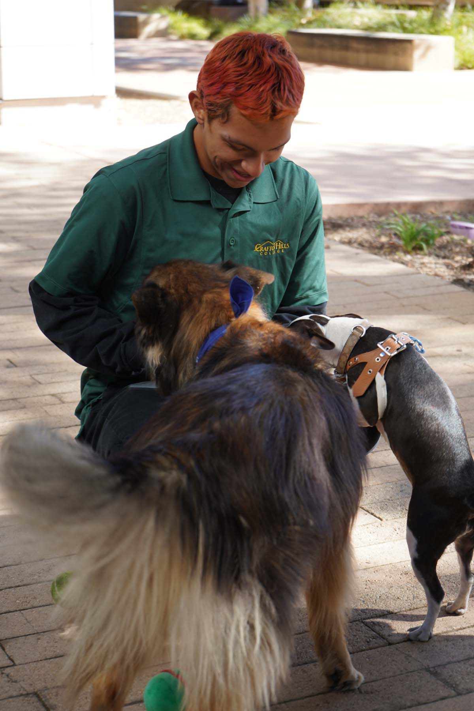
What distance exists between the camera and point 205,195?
10.5 ft

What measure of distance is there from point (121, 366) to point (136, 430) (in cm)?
38

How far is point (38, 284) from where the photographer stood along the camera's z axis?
10.4 ft

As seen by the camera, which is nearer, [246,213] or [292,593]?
[292,593]

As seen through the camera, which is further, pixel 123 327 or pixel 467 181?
pixel 467 181

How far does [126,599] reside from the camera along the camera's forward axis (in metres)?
2.01

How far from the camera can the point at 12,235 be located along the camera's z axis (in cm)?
815

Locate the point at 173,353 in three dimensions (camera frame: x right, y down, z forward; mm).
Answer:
(-211, -7, 2805)

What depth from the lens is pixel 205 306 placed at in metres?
2.78

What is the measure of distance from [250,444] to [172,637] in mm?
502

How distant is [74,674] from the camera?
7.46ft

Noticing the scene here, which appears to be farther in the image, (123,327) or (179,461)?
(123,327)

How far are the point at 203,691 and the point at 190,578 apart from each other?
31 centimetres

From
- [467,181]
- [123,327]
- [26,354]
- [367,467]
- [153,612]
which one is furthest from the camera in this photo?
[467,181]

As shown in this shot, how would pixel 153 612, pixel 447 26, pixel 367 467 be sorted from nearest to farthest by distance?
pixel 153 612, pixel 367 467, pixel 447 26

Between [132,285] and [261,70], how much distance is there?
915 millimetres

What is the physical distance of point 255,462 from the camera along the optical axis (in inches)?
82.3

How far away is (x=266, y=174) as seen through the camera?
11.0 feet

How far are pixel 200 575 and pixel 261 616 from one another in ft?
0.68

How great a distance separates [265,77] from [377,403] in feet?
3.82

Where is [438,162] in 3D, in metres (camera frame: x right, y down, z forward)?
(2.86, -2.74, 12.04)

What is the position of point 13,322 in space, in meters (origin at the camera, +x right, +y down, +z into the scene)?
(-1.60, -0.24, 6.06)

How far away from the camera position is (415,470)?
9.48 feet
